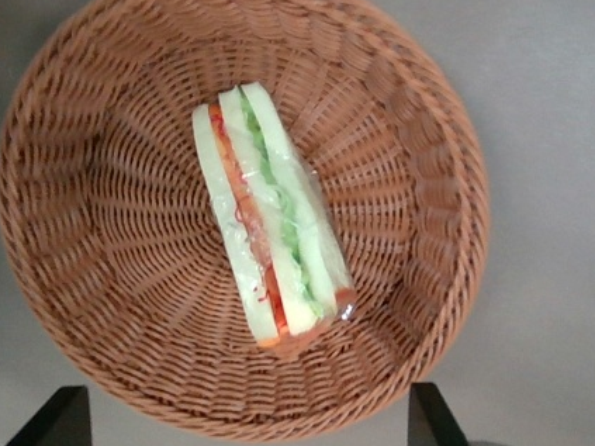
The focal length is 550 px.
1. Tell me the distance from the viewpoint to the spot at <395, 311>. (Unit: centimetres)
approx. 35.7 cm
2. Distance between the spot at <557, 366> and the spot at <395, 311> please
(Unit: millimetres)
approx. 130 mm
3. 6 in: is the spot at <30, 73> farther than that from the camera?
yes
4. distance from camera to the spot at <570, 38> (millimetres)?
approx. 315 mm
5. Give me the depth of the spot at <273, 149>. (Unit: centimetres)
approx. 28.3 cm
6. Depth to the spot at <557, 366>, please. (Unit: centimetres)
approx. 38.0 cm
